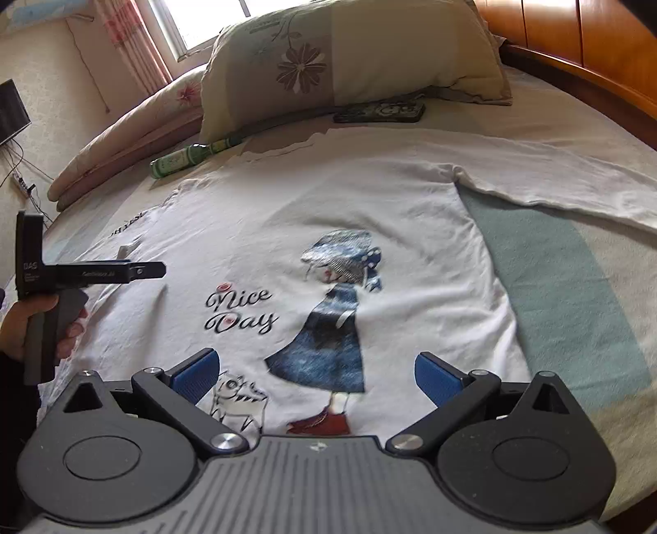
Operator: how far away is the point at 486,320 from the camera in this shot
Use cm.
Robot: 16.5 cm
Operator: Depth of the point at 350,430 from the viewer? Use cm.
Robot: 15.0 cm
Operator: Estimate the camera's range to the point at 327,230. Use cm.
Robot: 25.1 cm
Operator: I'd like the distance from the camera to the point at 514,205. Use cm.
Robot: 21.7 cm
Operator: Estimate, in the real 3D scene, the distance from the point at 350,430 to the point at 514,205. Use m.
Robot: 0.219 m
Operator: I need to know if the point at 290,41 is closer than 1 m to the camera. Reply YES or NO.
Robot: YES
